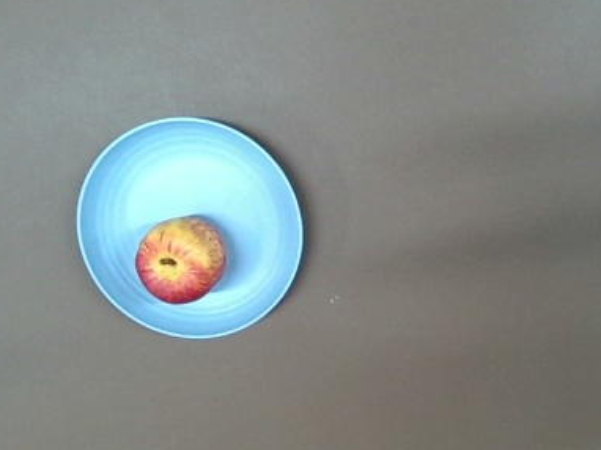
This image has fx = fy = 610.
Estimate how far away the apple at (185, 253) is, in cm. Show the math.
Physical size: about 7.5 cm
Edge pixels: (149, 291), (212, 227)
Size in the image = sqrt((212 - 149)^2 + (291 - 227)^2) = 90 px
Distance from the camera = focal length * physical size / size in the image = 610 * 7.5 / 90 = 50.8 cm
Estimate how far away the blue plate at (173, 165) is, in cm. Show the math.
Physical size: about 20.2 cm
Edge pixels: (77, 228), (302, 228)
Size in the image = 302 - 77 = 225 px
Distance from the camera = focal length * physical size / size in the image = 610 * 20.2 / 225 = 54.8 cm
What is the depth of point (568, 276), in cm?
58.4
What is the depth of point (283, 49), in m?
0.525
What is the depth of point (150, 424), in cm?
62.0
